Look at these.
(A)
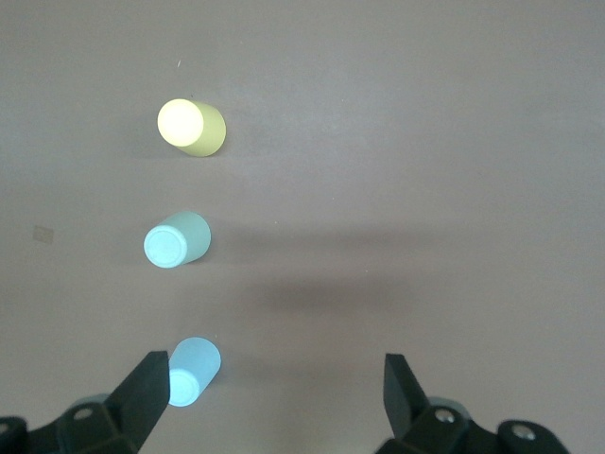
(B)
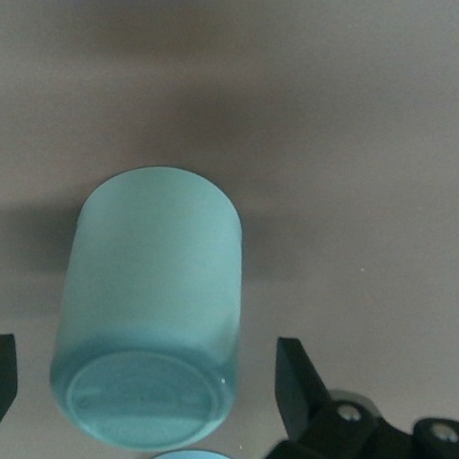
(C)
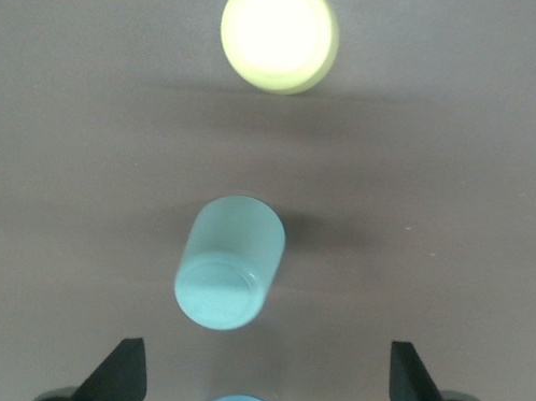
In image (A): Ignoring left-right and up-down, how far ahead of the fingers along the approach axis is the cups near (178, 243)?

11.9 inches

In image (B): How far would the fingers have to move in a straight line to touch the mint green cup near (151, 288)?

1.8 inches

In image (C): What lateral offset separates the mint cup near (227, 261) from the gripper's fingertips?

1.2 inches left

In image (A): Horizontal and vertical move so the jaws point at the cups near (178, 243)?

5.8 inches left / 0.2 inches up

